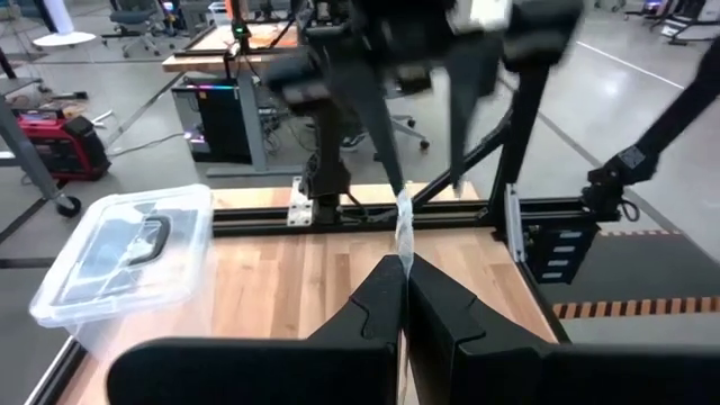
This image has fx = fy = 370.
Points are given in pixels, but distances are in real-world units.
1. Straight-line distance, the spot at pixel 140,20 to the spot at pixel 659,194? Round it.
About 18 feet
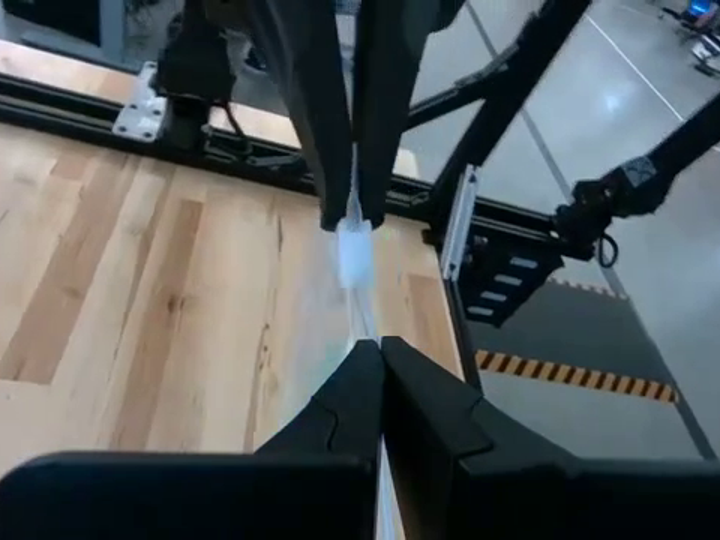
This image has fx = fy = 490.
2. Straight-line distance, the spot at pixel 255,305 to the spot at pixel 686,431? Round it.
About 6 feet
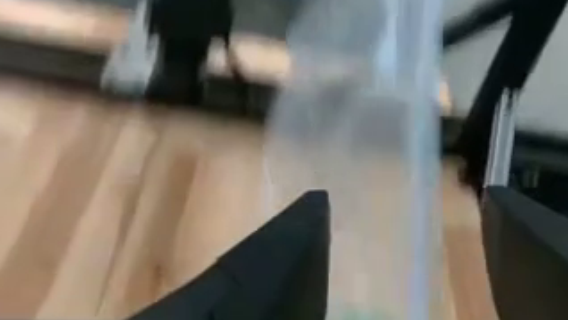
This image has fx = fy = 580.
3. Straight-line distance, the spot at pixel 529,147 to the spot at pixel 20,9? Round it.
About 2 feet
